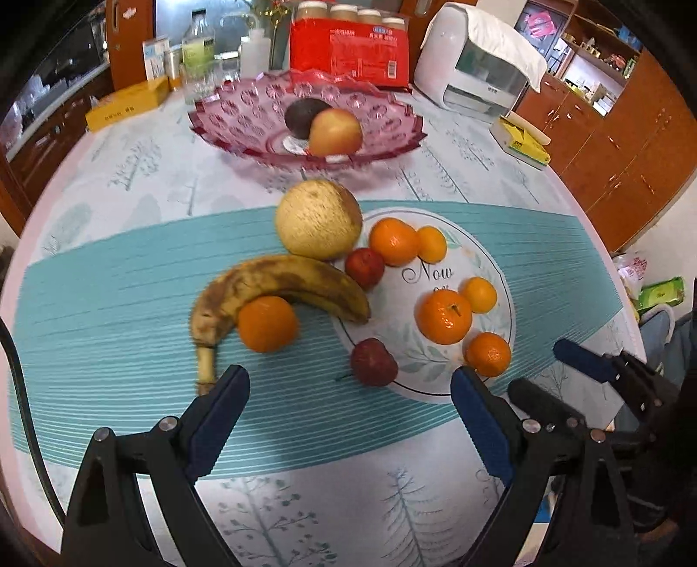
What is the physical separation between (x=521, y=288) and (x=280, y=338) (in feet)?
0.90

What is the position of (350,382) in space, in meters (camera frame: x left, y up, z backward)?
(-0.003, -0.063, -0.189)

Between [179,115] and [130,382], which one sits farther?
[179,115]

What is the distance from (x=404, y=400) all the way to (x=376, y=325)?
0.06m

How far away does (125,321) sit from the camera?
0.17m

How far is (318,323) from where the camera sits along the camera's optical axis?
205 millimetres

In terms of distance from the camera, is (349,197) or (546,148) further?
(546,148)

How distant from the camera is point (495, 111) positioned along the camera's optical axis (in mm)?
500

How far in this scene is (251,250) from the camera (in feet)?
0.73

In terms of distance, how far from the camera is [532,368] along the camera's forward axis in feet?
0.73

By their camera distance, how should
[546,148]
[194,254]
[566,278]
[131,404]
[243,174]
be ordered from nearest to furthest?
[131,404] → [194,254] → [243,174] → [566,278] → [546,148]

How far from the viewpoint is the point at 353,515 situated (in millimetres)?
142

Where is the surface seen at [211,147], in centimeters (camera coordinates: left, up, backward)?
(17.7, 19.5, -28.1)

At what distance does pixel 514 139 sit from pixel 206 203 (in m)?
0.59

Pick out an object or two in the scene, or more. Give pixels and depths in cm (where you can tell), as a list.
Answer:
- pink glass bowl [244, 118]
- apple [334, 132]: 23.9 cm
- orange [267, 324]: 16.2 cm
- pale round fruit [318, 220]: 17.6 cm
- dark avocado [303, 114]: 26.6 cm
- yellow box [126, 105]

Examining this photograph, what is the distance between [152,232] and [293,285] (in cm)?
16.7

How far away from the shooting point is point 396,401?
188 mm

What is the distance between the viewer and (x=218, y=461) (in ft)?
0.47
